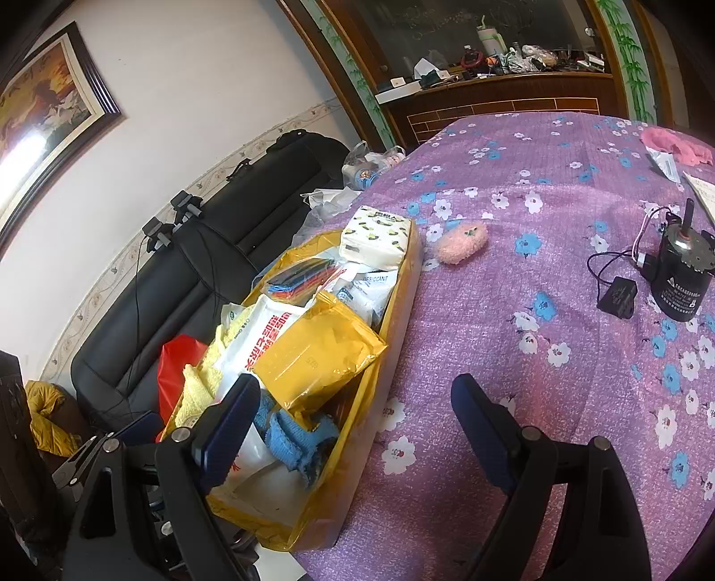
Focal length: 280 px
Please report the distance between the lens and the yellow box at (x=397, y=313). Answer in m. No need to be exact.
0.20 metres
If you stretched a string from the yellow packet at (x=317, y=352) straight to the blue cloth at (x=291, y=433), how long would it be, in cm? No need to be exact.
5 centimetres
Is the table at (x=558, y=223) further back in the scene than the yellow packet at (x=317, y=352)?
Yes
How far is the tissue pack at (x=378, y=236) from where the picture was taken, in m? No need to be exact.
0.23 metres
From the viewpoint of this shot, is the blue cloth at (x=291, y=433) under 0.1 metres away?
No
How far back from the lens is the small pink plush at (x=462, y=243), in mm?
237 millimetres
